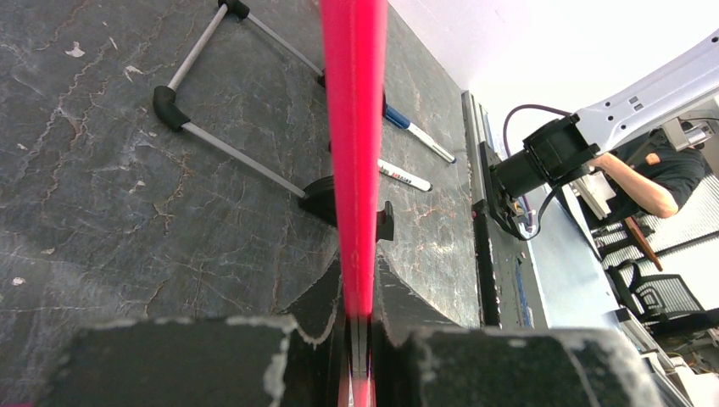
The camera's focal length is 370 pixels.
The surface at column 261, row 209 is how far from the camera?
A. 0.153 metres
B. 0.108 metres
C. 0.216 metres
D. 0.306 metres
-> C
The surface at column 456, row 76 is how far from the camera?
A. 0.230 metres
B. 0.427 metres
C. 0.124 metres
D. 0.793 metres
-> D
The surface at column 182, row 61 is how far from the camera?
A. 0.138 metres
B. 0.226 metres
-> B
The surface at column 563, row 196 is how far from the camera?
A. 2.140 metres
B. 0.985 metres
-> B
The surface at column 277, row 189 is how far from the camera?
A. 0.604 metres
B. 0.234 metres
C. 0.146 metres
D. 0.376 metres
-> B
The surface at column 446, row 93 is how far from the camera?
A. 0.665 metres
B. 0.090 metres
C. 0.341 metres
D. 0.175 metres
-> A
